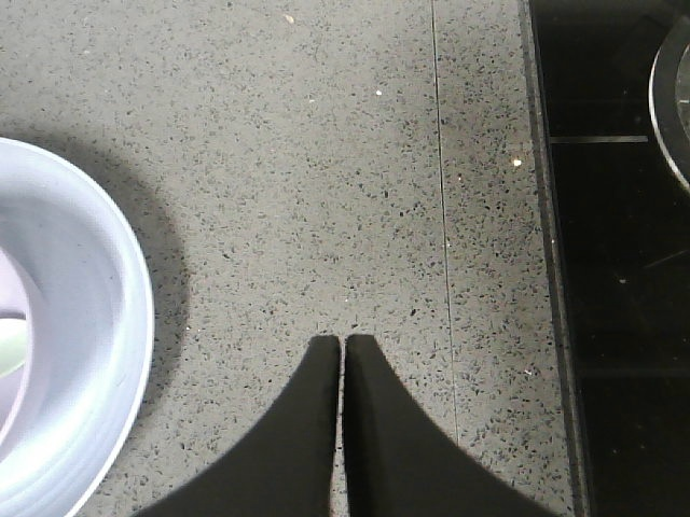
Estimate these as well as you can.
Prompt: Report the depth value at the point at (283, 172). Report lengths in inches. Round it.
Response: 12 inches

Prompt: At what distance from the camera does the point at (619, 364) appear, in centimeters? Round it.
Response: 27 centimeters

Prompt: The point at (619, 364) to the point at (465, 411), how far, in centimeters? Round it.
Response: 8 centimeters

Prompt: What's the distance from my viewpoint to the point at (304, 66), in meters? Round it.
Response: 0.33 meters

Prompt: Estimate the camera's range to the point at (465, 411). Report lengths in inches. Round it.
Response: 11 inches

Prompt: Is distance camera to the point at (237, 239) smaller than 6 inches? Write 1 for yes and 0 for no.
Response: 0

